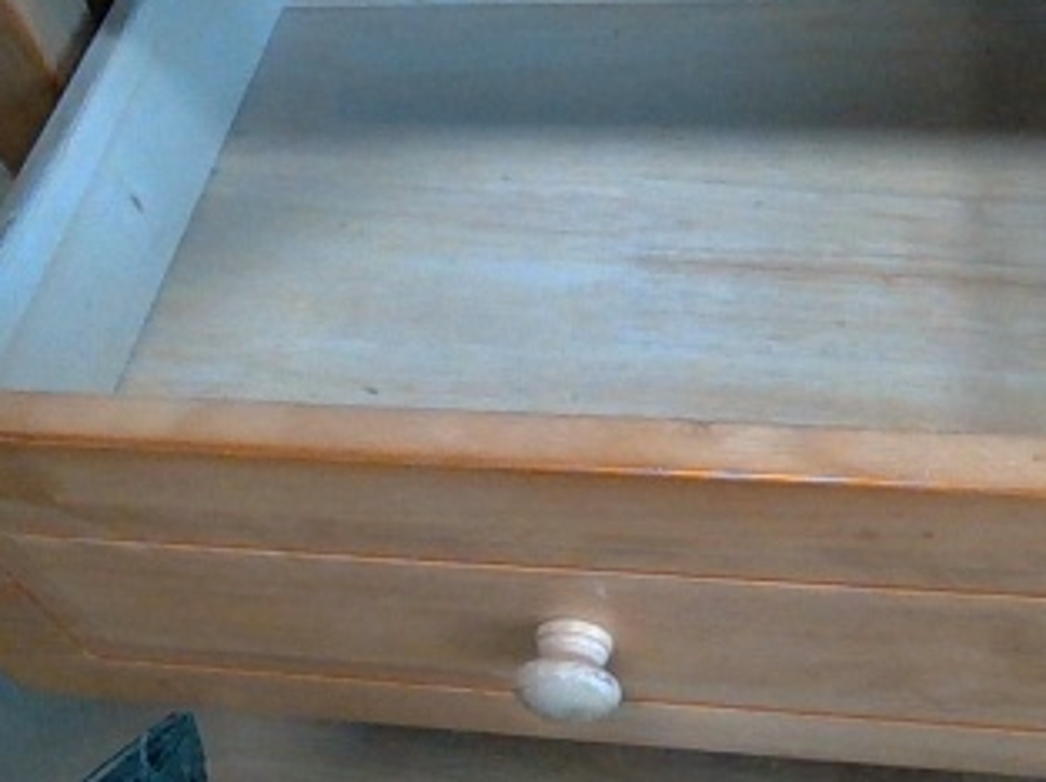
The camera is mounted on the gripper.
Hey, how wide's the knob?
2.0 cm.
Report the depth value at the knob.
30.3 cm.
